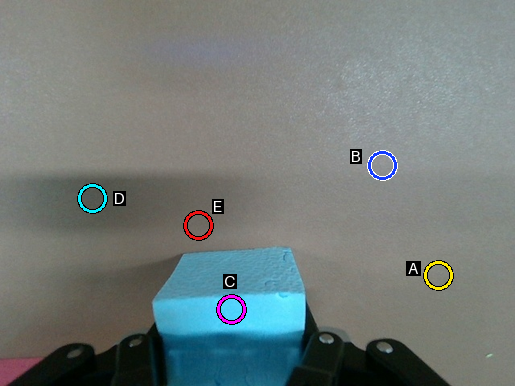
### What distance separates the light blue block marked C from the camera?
11.6 centimetres

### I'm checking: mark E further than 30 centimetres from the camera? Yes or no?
No

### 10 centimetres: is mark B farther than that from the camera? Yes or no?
Yes

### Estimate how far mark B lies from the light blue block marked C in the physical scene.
10.9 centimetres

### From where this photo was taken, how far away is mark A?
17.6 centimetres

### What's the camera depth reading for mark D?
16.7 centimetres

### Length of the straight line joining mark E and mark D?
5.9 centimetres

